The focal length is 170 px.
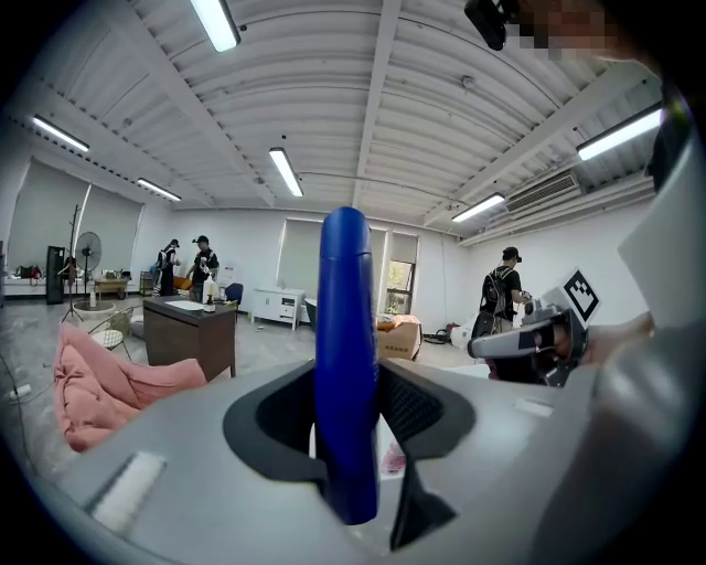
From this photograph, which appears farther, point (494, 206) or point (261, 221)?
point (261, 221)

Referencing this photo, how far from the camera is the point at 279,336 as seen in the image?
9.823ft

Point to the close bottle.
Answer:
[344, 364]

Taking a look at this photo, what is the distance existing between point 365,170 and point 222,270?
164.21 inches

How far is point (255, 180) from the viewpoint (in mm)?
2303

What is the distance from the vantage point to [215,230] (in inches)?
148.34

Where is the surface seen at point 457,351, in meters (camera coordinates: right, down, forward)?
(2.441, 1.670, 3.299)

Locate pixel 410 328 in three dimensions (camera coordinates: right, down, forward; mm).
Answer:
(973, 804, 2591)

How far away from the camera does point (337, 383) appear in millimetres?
68

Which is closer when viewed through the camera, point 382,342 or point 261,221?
point 382,342

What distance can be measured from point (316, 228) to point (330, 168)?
6.100 feet

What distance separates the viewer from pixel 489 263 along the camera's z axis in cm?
362.0

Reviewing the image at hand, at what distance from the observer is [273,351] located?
2.296 metres

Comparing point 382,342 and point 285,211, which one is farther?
point 285,211

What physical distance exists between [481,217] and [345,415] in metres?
4.792

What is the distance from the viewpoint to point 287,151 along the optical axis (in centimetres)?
213.7

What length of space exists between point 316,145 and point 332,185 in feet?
3.705

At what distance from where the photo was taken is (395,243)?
4.485 metres
